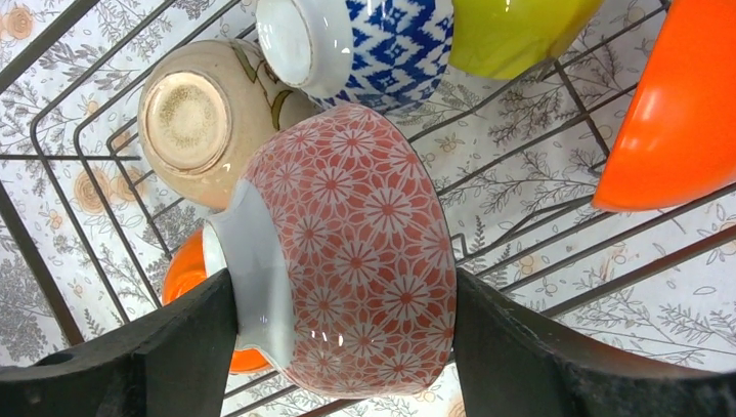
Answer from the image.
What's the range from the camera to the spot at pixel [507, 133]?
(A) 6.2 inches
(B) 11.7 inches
B

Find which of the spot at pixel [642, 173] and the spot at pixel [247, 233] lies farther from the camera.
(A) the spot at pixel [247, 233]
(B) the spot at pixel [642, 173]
B

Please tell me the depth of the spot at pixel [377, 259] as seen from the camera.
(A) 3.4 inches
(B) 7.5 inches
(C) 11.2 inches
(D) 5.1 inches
D

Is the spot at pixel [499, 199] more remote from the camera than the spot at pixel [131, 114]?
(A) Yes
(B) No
B

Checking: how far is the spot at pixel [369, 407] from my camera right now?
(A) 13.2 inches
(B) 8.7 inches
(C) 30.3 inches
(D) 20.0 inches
A

